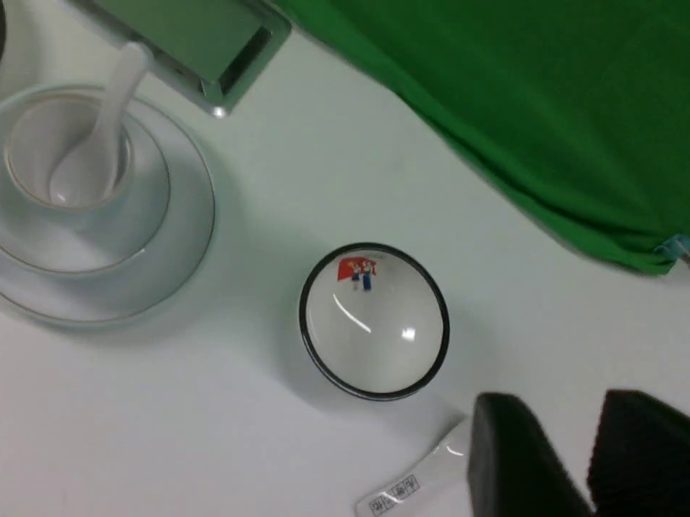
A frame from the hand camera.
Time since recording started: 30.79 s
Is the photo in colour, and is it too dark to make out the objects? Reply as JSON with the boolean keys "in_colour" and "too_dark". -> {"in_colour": true, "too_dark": false}
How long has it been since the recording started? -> It has been 30.79 s since the recording started.
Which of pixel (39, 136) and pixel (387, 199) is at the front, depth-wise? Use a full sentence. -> Weighing pixel (39, 136) against pixel (387, 199) for camera distance, the nearer is pixel (39, 136).
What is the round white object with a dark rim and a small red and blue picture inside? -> A white bowl
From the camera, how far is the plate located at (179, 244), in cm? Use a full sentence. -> The plate located at (179, 244) appears at a camera distance of 47.7 centimeters.
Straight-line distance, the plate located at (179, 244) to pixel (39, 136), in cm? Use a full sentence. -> The distance separating the plate located at (179, 244) and pixel (39, 136) is roughly 12.0 centimeters.
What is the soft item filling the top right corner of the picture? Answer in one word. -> Cloth
